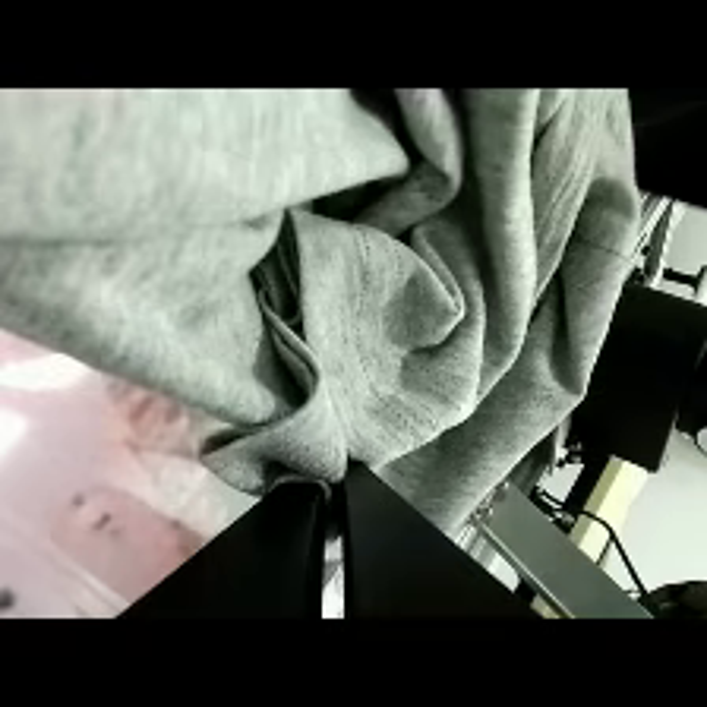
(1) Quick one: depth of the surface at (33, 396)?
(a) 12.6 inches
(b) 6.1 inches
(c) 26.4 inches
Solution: b
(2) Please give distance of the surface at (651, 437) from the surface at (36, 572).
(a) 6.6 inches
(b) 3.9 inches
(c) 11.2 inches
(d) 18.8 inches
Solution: d
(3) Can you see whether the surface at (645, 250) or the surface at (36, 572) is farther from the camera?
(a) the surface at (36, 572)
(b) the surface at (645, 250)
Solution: b
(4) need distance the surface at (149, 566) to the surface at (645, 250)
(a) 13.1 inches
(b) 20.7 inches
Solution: b
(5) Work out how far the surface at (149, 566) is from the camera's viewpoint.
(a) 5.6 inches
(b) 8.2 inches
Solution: b
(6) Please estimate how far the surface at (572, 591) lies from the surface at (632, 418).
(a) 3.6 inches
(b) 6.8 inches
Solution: b
